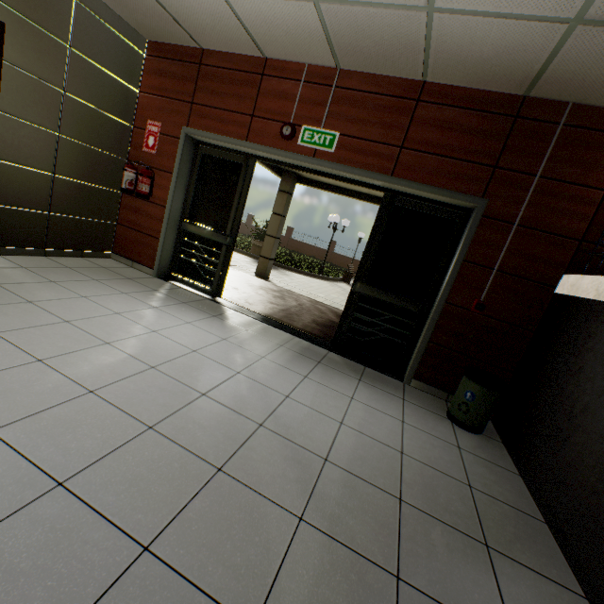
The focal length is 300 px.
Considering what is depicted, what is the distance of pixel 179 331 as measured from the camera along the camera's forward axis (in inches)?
125

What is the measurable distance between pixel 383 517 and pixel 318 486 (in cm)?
39

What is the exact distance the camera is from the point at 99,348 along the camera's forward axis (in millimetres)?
2432

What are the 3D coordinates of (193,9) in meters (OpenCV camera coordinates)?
(-1.19, -3.22, 3.33)

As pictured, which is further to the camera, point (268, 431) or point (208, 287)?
point (208, 287)

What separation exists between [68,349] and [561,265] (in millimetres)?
4563

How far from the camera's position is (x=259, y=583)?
3.94ft

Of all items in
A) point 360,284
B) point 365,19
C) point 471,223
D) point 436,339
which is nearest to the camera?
point 365,19

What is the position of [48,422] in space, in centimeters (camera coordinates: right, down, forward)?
(-136, 65, 162)

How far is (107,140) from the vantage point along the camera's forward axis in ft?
14.4

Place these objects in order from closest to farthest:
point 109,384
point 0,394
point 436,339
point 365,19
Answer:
point 0,394, point 109,384, point 365,19, point 436,339

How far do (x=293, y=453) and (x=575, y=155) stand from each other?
379cm

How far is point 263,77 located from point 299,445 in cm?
432

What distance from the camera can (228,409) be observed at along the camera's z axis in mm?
2197

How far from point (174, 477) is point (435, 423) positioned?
2.45m

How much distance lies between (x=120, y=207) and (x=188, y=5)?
291cm

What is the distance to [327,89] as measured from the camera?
366cm

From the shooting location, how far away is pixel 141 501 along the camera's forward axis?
4.49 ft

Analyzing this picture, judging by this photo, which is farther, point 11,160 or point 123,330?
point 11,160

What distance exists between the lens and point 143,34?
424 cm

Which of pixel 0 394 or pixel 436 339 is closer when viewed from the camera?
pixel 0 394

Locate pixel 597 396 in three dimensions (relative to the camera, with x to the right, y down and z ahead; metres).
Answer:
(2.14, 0.69, 2.18)

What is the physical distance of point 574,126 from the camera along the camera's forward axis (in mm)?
2943
